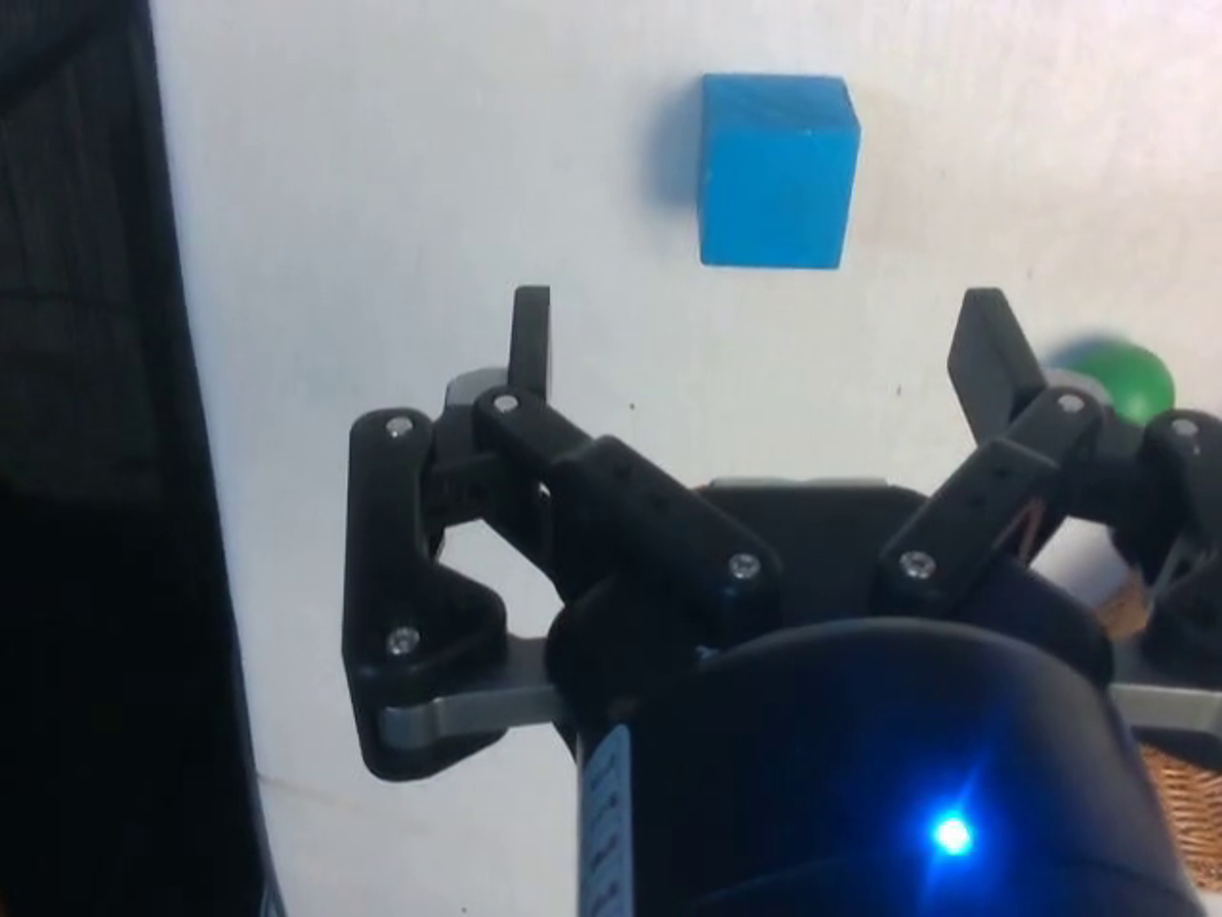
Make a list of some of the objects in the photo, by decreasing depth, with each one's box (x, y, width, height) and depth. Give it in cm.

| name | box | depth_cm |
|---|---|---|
| green ball | [1067, 342, 107, 82] | 44.9 |
| blue cube | [699, 75, 162, 194] | 37.9 |

